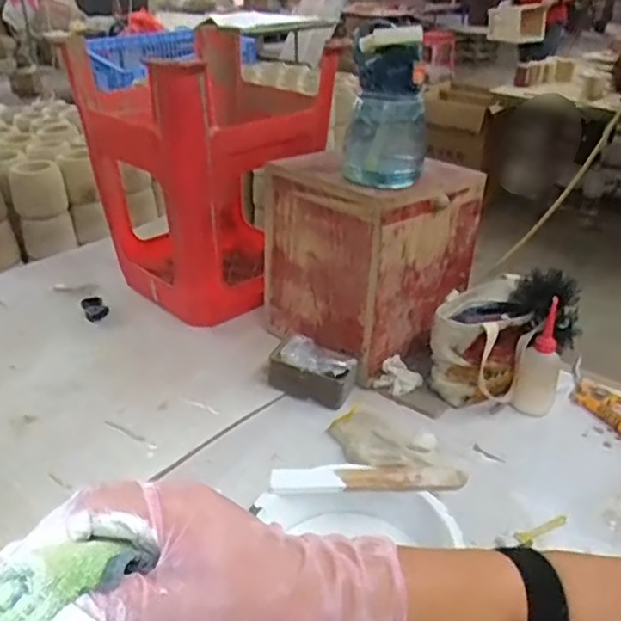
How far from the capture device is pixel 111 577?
23.3 cm

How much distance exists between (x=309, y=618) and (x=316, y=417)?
2.195 ft

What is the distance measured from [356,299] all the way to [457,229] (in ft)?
0.68

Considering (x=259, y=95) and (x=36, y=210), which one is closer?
(x=259, y=95)

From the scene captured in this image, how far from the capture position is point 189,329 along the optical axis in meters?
1.16

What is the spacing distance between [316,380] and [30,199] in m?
1.20

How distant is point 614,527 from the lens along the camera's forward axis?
76.7 centimetres

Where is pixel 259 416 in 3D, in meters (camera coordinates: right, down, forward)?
(-0.074, 0.153, 0.920)

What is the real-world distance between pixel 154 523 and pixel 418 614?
133mm

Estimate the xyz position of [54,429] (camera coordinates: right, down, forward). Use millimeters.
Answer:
(-358, 167, 892)

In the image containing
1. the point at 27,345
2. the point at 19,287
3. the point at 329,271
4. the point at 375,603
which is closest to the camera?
the point at 375,603

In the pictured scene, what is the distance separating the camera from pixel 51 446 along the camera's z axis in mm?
859

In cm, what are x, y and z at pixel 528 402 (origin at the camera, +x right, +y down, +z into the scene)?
(32.8, 13.9, 95.7)

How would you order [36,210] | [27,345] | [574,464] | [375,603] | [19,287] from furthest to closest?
[36,210] → [19,287] → [27,345] → [574,464] → [375,603]

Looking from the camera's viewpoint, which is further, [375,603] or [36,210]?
[36,210]

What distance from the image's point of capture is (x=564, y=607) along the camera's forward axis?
1.006ft

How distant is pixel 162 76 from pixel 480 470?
0.70 metres

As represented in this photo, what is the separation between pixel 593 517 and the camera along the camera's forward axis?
77.9cm

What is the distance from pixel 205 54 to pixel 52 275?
55.7 cm

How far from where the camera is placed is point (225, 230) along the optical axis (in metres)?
1.35

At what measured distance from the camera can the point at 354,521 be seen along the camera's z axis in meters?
0.72

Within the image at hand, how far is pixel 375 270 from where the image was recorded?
913mm

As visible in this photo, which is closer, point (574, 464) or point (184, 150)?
point (574, 464)
